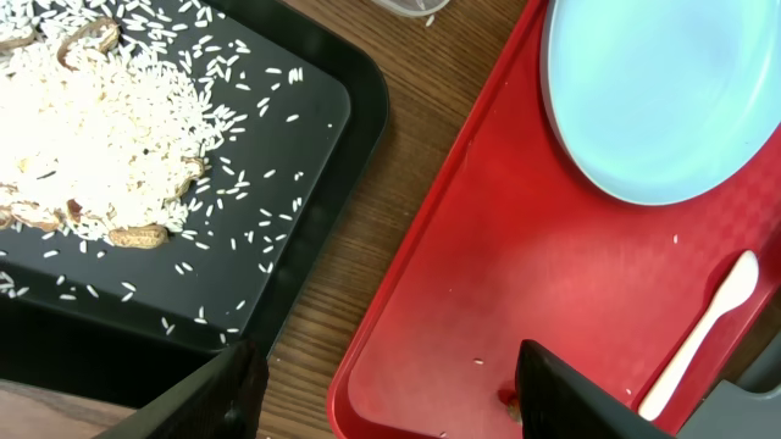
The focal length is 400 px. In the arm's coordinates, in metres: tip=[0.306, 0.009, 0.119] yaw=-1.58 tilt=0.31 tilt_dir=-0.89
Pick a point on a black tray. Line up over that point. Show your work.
Black tray: at (101, 354)
Where the gripper would land: (337, 237)
Gap right in the picture: about -0.114 m
Gap up in the picture: about -0.056 m
Picture right, in the arm's axes = (cos(yaw), sin(yaw)) = (cos(-1.58), sin(-1.58)) = (-0.009, -1.000)
Picture up, in the arm's axes = (-sin(yaw), cos(yaw)) = (1.000, -0.009)
Move = gap right * picture right + gap up * picture up = -0.114 * (-0.009, -1.000) + (-0.056) * (1.000, -0.009) = (-0.055, 0.115) m
Target = tip + move = (0.306, 0.009) + (-0.055, 0.115) = (0.251, 0.124) m
Length of the move = sqrt((-0.055)^2 + 0.115^2) = 0.127 m
Already lined up (within 0.02 m)? 0.127 >= 0.02, so no
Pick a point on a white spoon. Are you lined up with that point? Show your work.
White spoon: at (736, 288)
Where the gripper would land: (337, 237)
Gap right in the picture: about 0.312 m
Gap up in the picture: about -0.071 m
Picture right, in the arm's axes = (cos(yaw), sin(yaw)) = (cos(-1.58), sin(-1.58)) = (-0.009, -1.000)
Picture up, in the arm's axes = (-sin(yaw), cos(yaw)) = (1.000, -0.009)
Move = gap right * picture right + gap up * picture up = 0.312 * (-0.009, -1.000) + (-0.071) * (1.000, -0.009) = (-0.074, -0.311) m
Target = tip + move = (0.306, 0.009) + (-0.074, -0.311) = (0.232, -0.302) m
Length of the move = sqrt((-0.074)^2 + (-0.311)^2) = 0.320 m
Lined up (within 0.02 m)? 0.320 >= 0.02, so no
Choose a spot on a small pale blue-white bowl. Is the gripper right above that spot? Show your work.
Small pale blue-white bowl: at (663, 66)
Where the gripper would land: (337, 237)
Gap right in the picture: about 0.204 m
Gap up in the picture: about 0.088 m
Picture right, in the arm's axes = (cos(yaw), sin(yaw)) = (cos(-1.58), sin(-1.58)) = (-0.009, -1.000)
Picture up, in the arm's axes = (-sin(yaw), cos(yaw)) = (1.000, -0.009)
Move = gap right * picture right + gap up * picture up = 0.204 * (-0.009, -1.000) + 0.088 * (1.000, -0.009) = (0.086, -0.205) m
Target = tip + move = (0.306, 0.009) + (0.086, -0.205) = (0.392, -0.196) m
Length of the move = sqrt(0.086^2 + (-0.205)^2) = 0.222 m
Lined up (within 0.02 m)? 0.222 >= 0.02, so no
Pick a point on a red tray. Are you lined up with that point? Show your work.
Red tray: at (546, 262)
Where the gripper would land: (337, 237)
Gap right in the picture: about 0.140 m
Gap up in the picture: about -0.037 m
Picture right, in the arm's axes = (cos(yaw), sin(yaw)) = (cos(-1.58), sin(-1.58)) = (-0.009, -1.000)
Picture up, in the arm's axes = (-sin(yaw), cos(yaw)) = (1.000, -0.009)
Move = gap right * picture right + gap up * picture up = 0.140 * (-0.009, -1.000) + (-0.037) * (1.000, -0.009) = (-0.038, -0.140) m
Target = tip + move = (0.306, 0.009) + (-0.038, -0.140) = (0.268, -0.131) m
Length of the move = sqrt((-0.038)^2 + (-0.140)^2) = 0.145 m
Lined up (within 0.02 m)? 0.145 >= 0.02, so no
